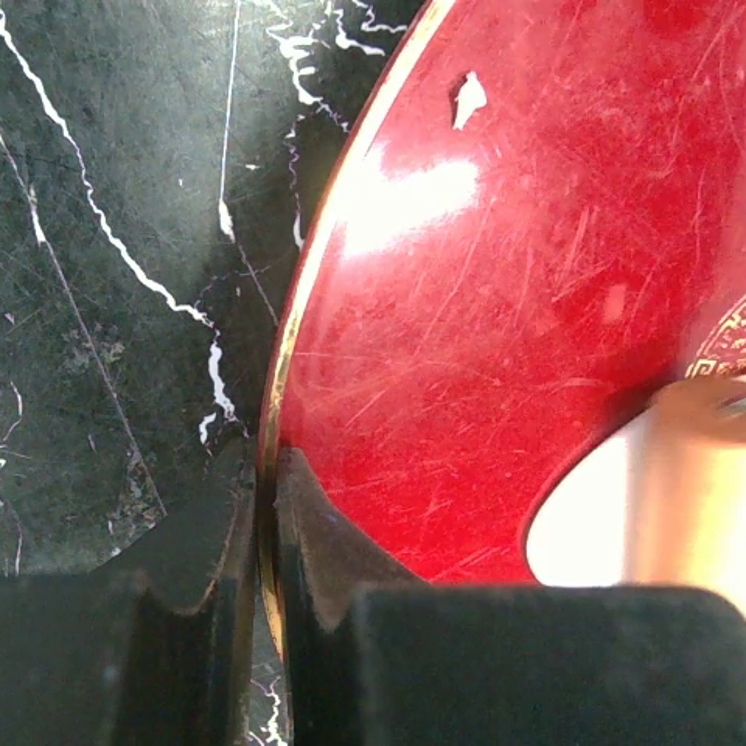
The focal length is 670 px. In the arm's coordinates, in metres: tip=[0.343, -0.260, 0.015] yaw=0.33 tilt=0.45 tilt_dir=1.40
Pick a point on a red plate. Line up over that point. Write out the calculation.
Red plate: pixel (669, 221)
Where the gripper would land: (263, 456)
Error right in the image ≈ 0.090 m
Error up in the image ≈ 0.049 m
Image right, in the arm's axes = (cos(yaw), sin(yaw)) = (cos(0.33), sin(0.33)) = (0.946, 0.324)
Image up, in the arm's axes = (-sin(yaw), cos(yaw)) = (-0.324, 0.946)
Move = error right × image right + error up × image up = 0.090 × (0.946, 0.324) + 0.049 × (-0.324, 0.946) = (0.069, 0.076) m
Goal = tip + move = (0.343, -0.260) + (0.069, 0.076) = (0.412, -0.184) m
Distance to move = √(0.069² + 0.076²) = 0.103 m
Lined up to begin with (within 0.02 m)? 0.103 ≥ 0.02, so no
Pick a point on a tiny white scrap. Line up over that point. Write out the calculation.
Tiny white scrap: pixel (473, 100)
Where the gripper would land: (263, 456)
Error right in the image ≈ 0.039 m
Error up in the image ≈ 0.073 m
Image right, in the arm's axes = (cos(yaw), sin(yaw)) = (cos(0.33), sin(0.33)) = (0.946, 0.324)
Image up, in the arm's axes = (-sin(yaw), cos(yaw)) = (-0.324, 0.946)
Move = error right × image right + error up × image up = 0.039 × (0.946, 0.324) + 0.073 × (-0.324, 0.946) = (0.013, 0.082) m
Goal = tip + move = (0.343, -0.260) + (0.013, 0.082) = (0.356, -0.178) m
Distance to move = √(0.013² + 0.082²) = 0.083 m
Lined up to begin with (within 0.02 m)? 0.083 ≥ 0.02, so no
